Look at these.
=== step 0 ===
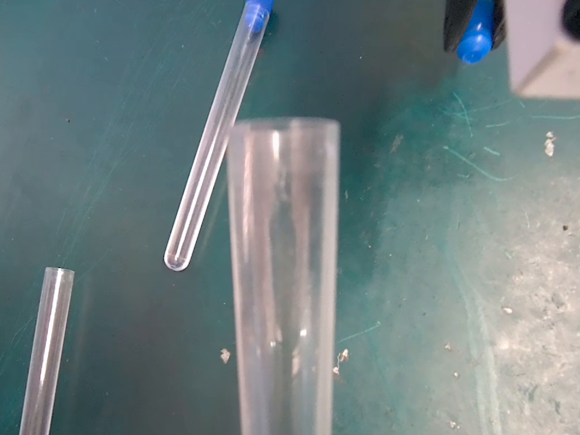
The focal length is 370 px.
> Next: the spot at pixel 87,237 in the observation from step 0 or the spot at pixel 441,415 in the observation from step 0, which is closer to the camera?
The spot at pixel 441,415 in the observation from step 0
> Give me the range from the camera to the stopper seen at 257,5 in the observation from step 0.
0.225 m
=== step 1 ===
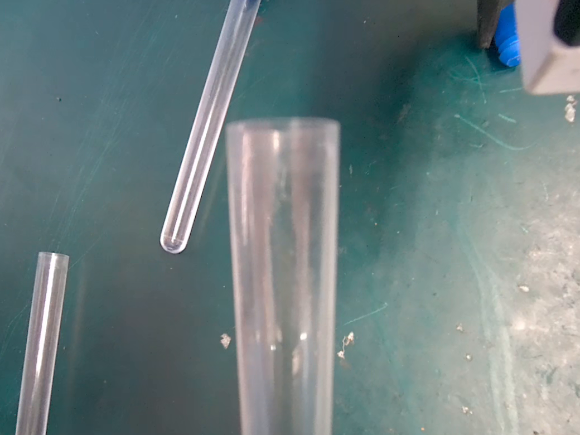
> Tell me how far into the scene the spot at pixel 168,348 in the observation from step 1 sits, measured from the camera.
0.187 m
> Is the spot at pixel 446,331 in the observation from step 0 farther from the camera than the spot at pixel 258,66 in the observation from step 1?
Nope
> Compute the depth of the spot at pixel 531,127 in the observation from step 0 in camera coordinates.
0.190 m
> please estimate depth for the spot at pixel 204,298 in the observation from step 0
0.199 m
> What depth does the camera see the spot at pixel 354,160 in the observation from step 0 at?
0.202 m
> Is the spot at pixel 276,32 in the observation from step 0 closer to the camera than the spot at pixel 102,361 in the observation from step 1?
Nope
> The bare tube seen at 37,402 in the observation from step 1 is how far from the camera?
0.195 m
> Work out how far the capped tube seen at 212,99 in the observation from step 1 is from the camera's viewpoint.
0.213 m
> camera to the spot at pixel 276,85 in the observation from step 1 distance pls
0.207 m
